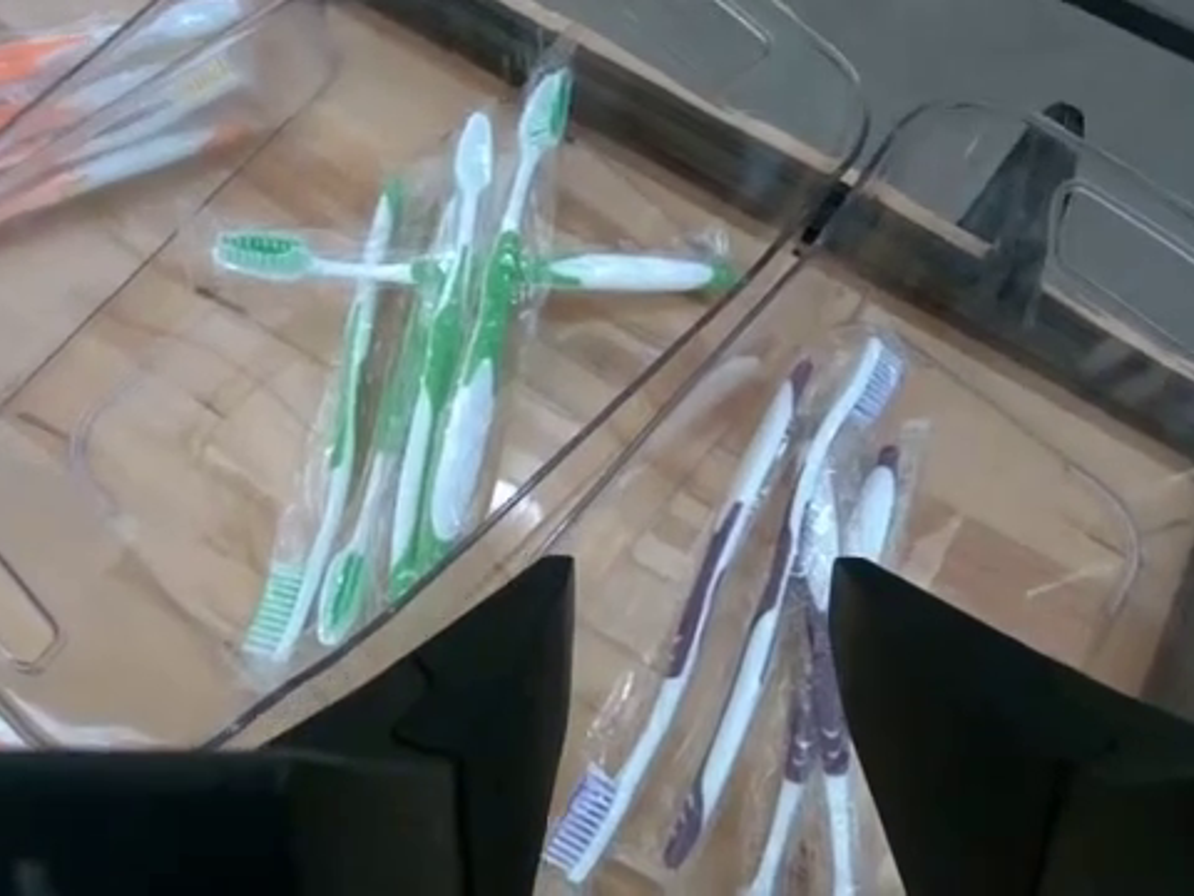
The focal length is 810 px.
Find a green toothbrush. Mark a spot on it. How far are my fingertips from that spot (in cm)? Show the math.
Where the fingertips would meet: at (706, 587), depth ≈ 10.9 cm
Green toothbrush: at (468, 426), depth ≈ 26.4 cm
Forward = object depth − fingertip depth = 26.4 − 10.9 = 15.5 cm
Right of the fingertips ≈ -6.2 cm
Down from the fingertips ≈ -2.6 cm
Distance = √(forward² + right² + down²) = √(15.5² + (-6.2)² + (-2.6)²) = 16.9 cm
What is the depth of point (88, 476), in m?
0.279
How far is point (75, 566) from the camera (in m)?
0.269
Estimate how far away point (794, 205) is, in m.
0.323
